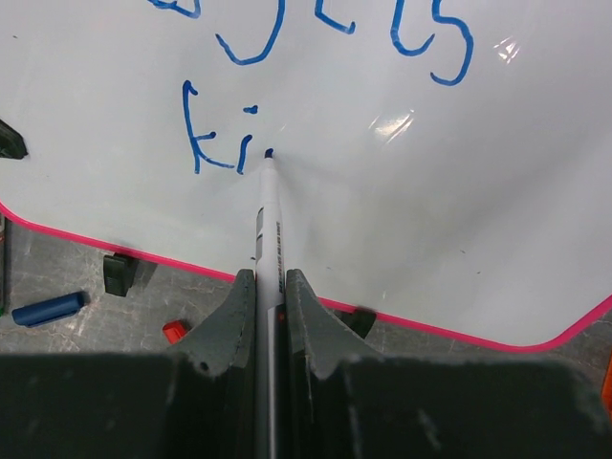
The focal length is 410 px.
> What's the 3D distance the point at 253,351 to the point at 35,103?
approx 0.178 m
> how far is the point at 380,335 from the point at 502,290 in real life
Around 0.091 m, point to point.
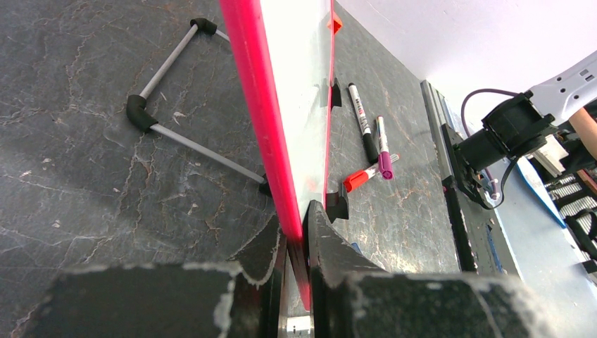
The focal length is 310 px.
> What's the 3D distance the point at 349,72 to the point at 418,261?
approx 0.305 m
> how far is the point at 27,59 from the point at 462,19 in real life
Around 0.785 m, point to point.
